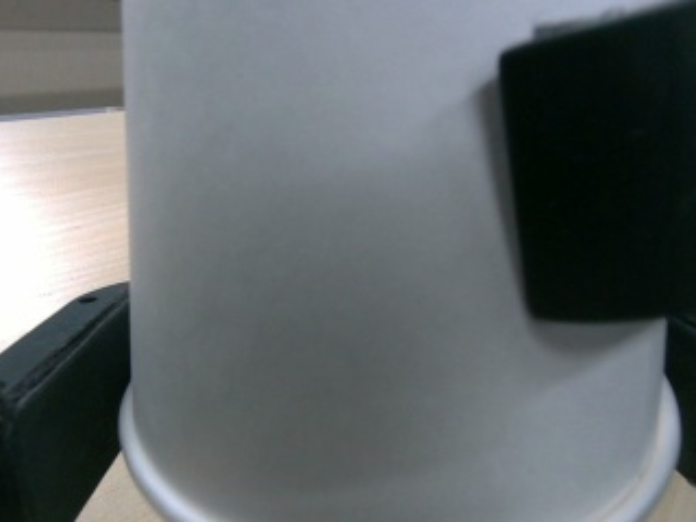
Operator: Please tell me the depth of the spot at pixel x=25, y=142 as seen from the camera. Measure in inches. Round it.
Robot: 16 in
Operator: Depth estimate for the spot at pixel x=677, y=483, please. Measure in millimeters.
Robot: 189 mm
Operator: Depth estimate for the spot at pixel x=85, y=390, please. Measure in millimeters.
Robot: 67 mm
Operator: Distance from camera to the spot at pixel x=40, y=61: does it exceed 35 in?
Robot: Yes
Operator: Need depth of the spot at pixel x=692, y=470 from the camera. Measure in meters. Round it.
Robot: 0.07 m
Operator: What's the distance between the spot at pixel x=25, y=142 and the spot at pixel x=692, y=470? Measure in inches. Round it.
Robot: 19 in
